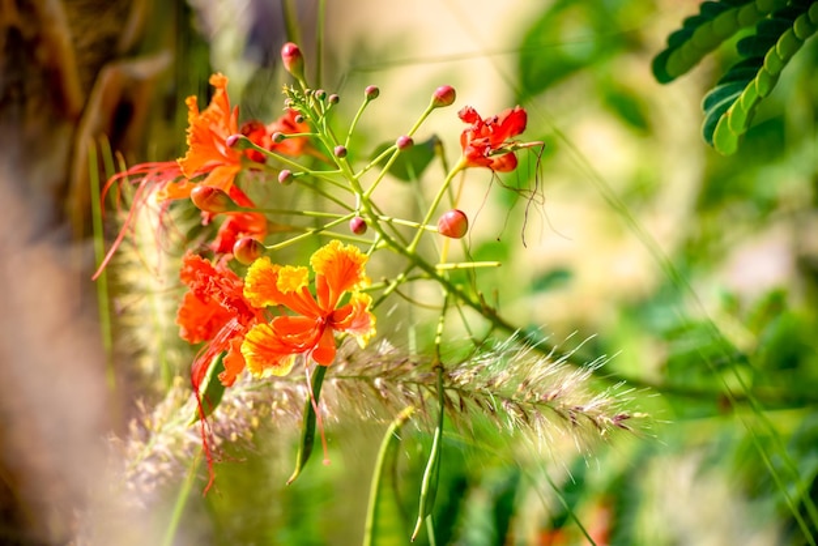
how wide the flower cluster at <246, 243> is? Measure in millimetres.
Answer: 145 millimeters.
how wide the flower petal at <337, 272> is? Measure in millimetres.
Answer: 22 millimeters.
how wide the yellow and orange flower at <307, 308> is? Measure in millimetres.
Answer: 54 millimeters.
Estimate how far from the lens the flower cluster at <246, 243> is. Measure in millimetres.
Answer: 484 millimeters.
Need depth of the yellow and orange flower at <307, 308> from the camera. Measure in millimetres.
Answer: 484 millimeters.
